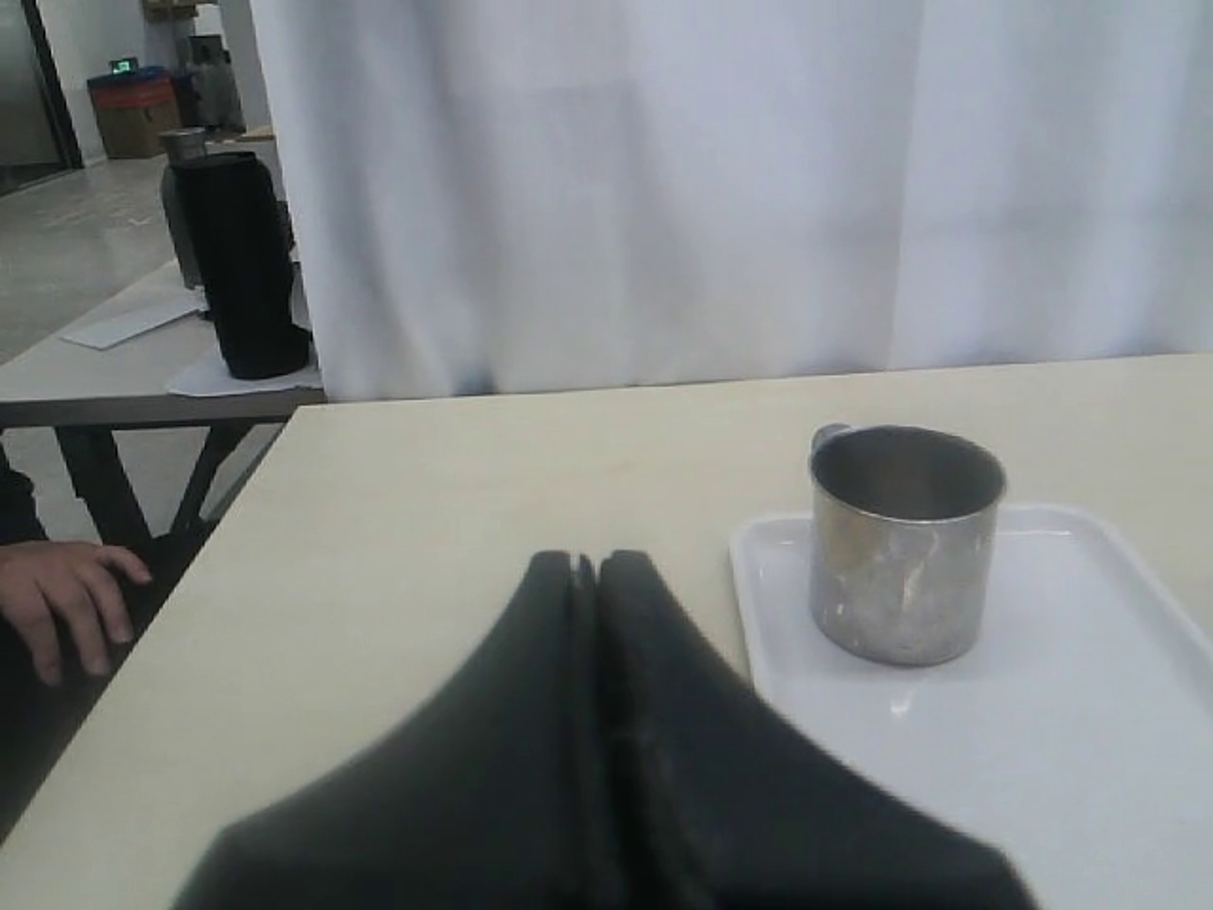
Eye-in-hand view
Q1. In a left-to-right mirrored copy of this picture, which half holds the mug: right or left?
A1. left

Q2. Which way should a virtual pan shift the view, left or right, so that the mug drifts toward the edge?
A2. left

